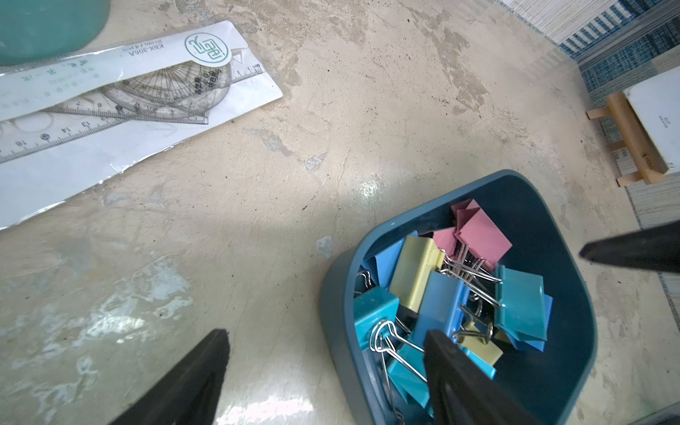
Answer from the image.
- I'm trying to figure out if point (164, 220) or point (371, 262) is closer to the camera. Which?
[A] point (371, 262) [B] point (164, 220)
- B
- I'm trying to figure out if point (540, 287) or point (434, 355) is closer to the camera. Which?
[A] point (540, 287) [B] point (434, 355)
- B
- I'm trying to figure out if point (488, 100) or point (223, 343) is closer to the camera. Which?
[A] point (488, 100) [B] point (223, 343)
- B
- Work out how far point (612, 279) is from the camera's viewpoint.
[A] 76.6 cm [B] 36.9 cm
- B
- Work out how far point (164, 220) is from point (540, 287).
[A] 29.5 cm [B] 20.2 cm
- A
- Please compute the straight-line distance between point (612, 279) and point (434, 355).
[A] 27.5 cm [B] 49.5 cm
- B
